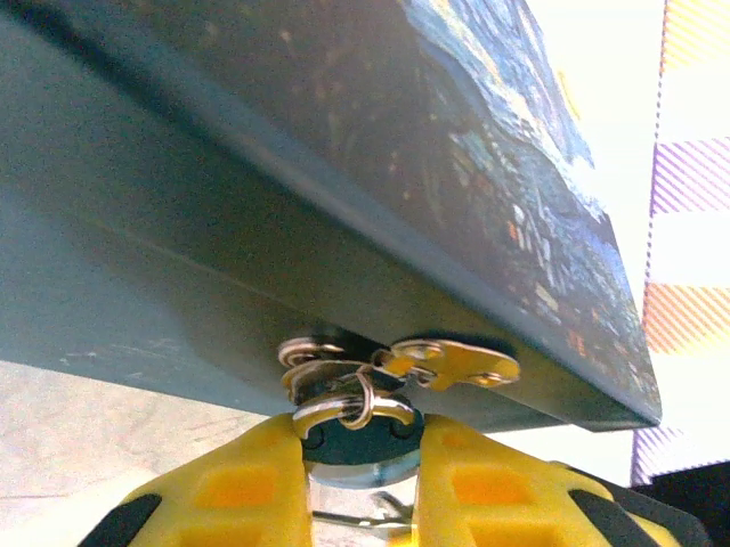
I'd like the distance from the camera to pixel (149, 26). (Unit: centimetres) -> Close to 3.0cm.
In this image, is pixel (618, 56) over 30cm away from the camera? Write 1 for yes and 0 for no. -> 1
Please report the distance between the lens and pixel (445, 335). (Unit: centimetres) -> Close to 6.0cm.
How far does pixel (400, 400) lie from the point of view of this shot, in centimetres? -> About 8.1cm from the camera.
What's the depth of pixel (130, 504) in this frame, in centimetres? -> The camera is 6.1cm from pixel (130, 504).
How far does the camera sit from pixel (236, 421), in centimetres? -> It's 15.8cm away.
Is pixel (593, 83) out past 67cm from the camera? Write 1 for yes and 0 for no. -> 0
